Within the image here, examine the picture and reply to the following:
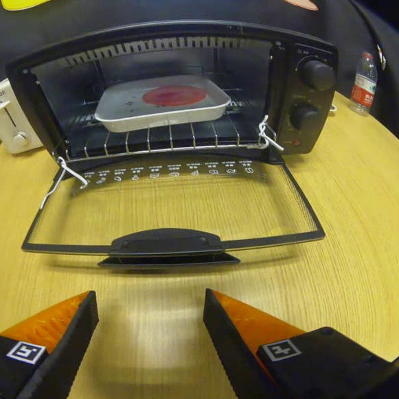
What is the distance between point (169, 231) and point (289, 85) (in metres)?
0.20

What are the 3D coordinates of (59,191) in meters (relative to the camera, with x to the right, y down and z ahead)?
(-0.177, -0.014, 0.247)

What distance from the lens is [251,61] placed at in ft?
0.71

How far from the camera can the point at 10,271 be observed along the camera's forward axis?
0.17 m

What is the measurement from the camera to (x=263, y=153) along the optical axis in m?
0.23

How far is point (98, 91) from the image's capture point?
1.033ft

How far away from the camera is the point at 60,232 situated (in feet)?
0.68

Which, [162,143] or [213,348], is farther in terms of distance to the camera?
[162,143]

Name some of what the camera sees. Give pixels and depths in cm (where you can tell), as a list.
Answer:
- wire rack (161, 138)
- white rectangular tray (120, 115): 21.2 cm
- white toaster (8, 115): 22.8 cm
- pale wooden table (361, 229)
- clear water bottle (364, 85)
- black toaster oven (175, 91)

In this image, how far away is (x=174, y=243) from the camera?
0.15 meters

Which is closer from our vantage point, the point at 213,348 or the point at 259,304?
the point at 213,348

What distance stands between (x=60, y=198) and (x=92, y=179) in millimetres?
50

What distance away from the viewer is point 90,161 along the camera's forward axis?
23.3cm

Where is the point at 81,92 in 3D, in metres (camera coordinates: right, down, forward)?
(-0.163, -0.185, 0.263)

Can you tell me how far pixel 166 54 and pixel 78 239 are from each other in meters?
0.38

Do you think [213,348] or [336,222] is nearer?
[213,348]

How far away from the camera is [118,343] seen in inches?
5.39

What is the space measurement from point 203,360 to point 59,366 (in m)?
0.12
